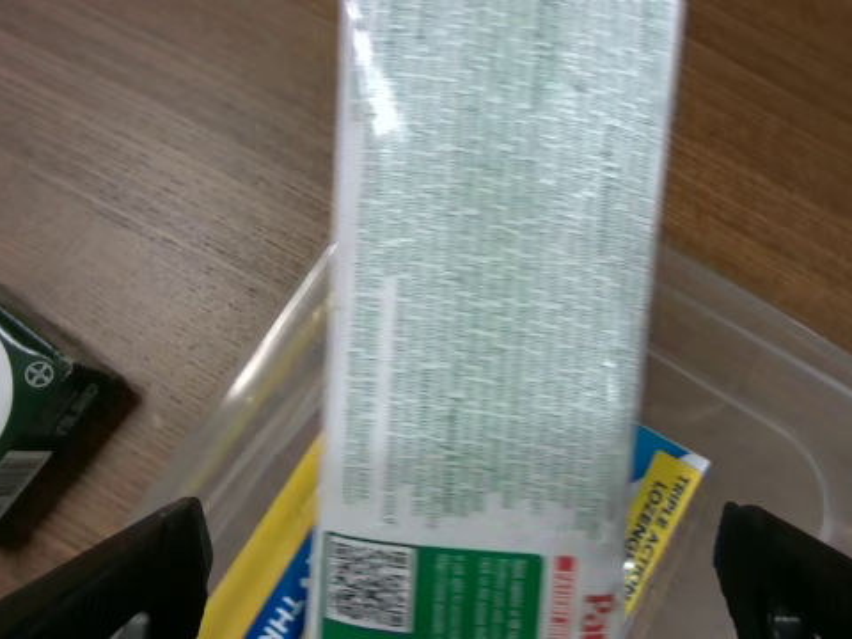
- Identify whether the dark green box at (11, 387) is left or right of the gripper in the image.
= left
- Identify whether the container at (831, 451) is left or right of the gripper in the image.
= right
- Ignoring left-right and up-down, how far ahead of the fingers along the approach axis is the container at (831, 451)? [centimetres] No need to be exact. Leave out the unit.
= 10
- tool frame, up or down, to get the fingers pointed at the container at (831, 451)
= down
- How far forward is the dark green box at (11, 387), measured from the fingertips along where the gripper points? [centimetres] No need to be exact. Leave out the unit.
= 7
